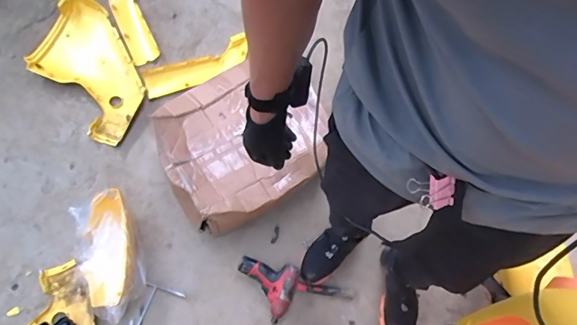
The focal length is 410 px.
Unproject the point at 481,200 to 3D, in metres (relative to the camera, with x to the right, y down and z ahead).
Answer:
(0.186, 0.037, 0.386)

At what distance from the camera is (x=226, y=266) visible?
3.943ft

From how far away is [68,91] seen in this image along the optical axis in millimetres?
1439

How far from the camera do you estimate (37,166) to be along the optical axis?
52.95 inches

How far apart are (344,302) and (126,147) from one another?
2.815 feet

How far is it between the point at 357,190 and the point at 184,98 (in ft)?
2.630

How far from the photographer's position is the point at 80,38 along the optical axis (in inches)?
59.83

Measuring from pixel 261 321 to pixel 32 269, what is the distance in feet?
2.252

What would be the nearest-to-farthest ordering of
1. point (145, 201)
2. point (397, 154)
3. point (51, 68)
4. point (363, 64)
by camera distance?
point (363, 64) < point (397, 154) < point (145, 201) < point (51, 68)

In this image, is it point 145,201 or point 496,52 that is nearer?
point 496,52

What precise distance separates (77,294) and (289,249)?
617 millimetres

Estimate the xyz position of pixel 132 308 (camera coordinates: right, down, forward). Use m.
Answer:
(-0.427, 0.402, 1.114)

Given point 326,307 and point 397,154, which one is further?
point 326,307

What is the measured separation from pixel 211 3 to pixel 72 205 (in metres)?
0.898

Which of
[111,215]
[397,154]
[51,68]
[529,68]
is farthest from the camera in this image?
[51,68]

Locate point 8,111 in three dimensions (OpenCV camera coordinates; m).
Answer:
(-0.952, -0.171, 1.406)

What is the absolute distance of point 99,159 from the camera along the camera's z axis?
1.348 metres

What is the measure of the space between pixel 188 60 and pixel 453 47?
1.356 metres

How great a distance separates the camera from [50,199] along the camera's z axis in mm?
1268

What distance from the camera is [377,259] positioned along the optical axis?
1214 mm

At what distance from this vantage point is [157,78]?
1443 mm

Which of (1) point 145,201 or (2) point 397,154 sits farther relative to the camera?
(1) point 145,201

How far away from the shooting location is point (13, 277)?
1.187 meters
